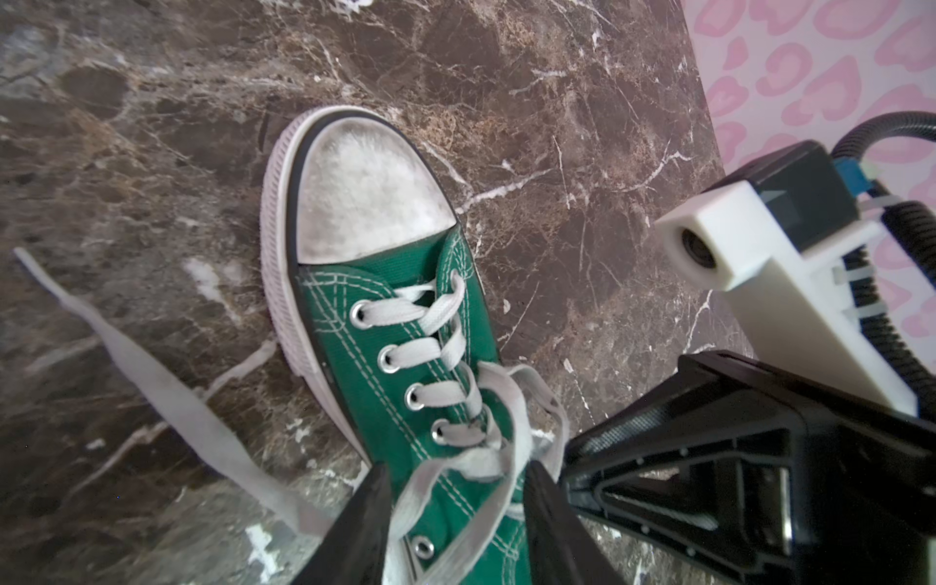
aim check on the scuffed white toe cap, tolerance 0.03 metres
no
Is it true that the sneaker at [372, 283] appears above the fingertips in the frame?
yes
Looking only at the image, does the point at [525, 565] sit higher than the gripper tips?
no
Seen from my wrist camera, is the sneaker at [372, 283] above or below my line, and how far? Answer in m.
up: 0.039 metres
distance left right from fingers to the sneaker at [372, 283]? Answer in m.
left: 0.027 metres
